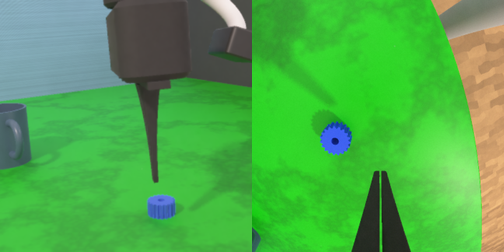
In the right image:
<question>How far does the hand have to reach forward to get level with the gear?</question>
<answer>33 mm</answer>
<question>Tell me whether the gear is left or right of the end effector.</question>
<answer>left</answer>
